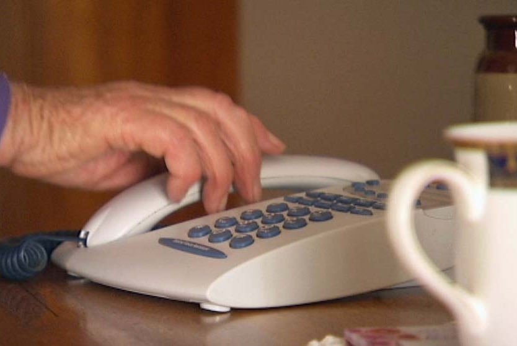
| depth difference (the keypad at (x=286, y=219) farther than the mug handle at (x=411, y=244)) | 25 centimeters |
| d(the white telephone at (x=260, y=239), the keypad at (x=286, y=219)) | 3 centimeters |
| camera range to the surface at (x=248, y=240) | 66 centimeters |
